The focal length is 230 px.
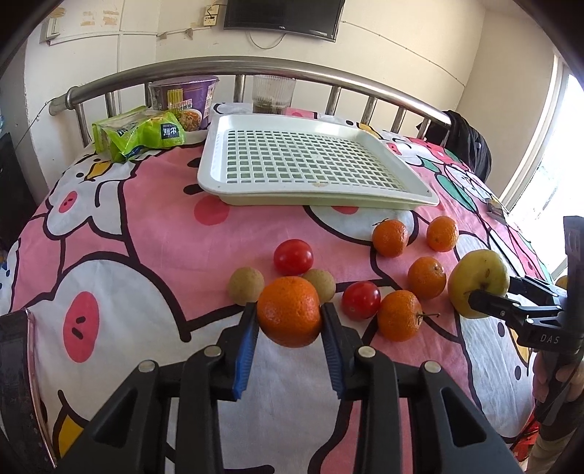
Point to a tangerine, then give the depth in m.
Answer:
[288,310], 0.099 m

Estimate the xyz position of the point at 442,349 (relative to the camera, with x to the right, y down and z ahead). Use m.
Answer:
(0.140, 0.090, 0.155)

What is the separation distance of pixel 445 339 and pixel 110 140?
1.551ft

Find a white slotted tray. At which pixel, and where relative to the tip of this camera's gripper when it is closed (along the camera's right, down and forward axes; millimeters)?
(226, 189), offset (-54, -88, 55)

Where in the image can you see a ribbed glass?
[274,93]

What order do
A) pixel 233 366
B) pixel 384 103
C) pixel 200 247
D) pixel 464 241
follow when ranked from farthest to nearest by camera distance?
pixel 384 103 → pixel 464 241 → pixel 200 247 → pixel 233 366

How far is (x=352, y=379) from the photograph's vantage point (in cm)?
6.8

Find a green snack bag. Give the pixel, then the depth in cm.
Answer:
(146, 132), 24.6 cm

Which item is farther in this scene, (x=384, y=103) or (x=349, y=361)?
(x=384, y=103)

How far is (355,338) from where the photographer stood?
0.088m

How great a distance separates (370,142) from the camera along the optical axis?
0.394 m

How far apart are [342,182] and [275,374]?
237 mm

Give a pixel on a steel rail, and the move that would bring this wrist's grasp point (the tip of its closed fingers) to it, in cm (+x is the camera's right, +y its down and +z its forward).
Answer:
(255, 65), offset (-9.0, -53.6, 31.5)

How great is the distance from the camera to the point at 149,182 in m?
0.228

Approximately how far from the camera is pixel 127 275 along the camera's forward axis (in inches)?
5.91

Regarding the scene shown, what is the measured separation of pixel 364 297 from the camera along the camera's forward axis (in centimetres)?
15.2

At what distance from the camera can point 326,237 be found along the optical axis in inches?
8.67

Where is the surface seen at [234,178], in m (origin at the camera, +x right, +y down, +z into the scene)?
(-0.062, -0.083, 0.241)

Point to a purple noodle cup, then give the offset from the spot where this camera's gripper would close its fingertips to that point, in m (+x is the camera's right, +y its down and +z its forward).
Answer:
(182, 97), offset (-0.175, -0.289, 0.146)

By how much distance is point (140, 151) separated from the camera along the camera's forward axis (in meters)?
0.262

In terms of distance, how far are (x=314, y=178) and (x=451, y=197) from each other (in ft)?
1.094

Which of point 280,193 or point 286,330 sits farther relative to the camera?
point 280,193

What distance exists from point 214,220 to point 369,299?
0.156 metres
